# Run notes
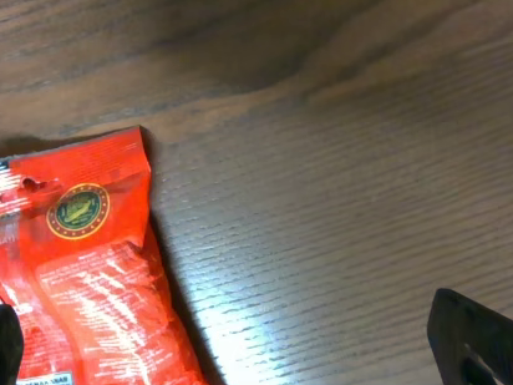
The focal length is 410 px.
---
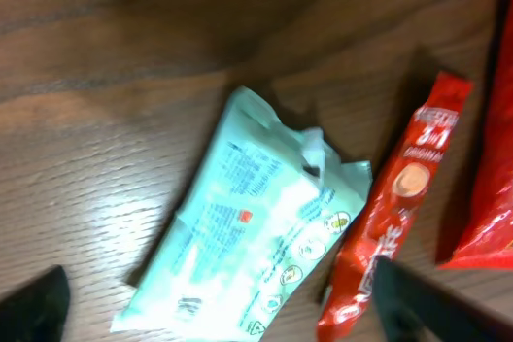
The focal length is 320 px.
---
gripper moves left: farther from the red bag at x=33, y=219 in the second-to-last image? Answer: No.
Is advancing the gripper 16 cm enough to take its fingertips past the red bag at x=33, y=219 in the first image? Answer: Yes.
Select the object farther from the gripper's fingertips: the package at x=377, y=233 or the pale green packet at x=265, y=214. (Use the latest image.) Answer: package
